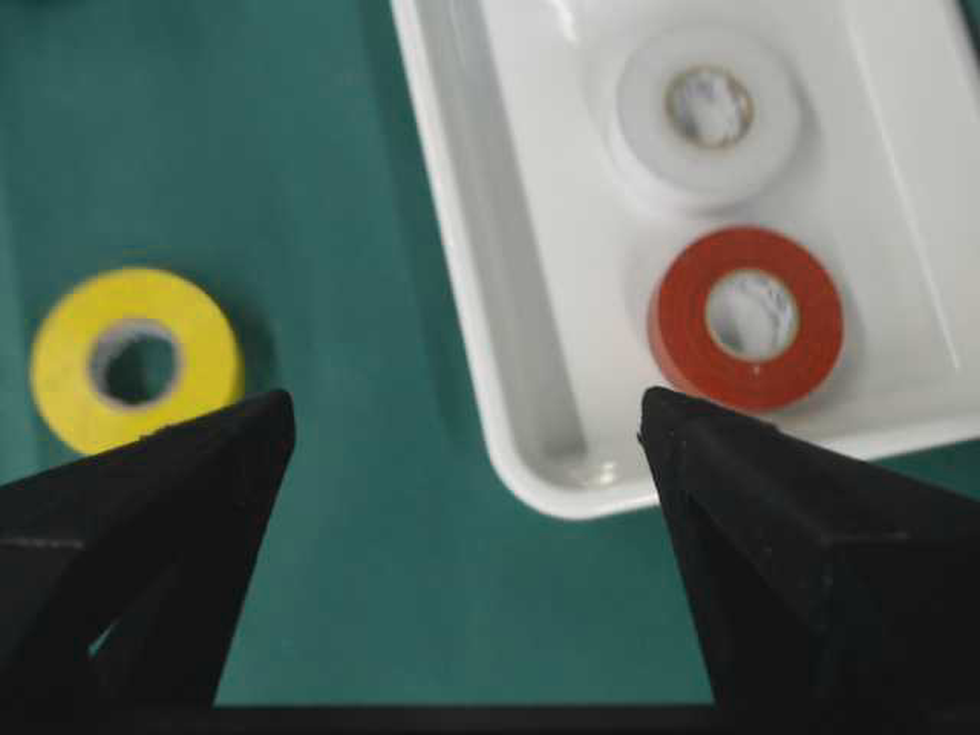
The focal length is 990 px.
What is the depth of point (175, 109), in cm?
40.2
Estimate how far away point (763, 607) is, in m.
0.123
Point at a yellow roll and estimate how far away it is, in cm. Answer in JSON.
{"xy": [127, 305], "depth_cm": 36.7}
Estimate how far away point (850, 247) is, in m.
0.411
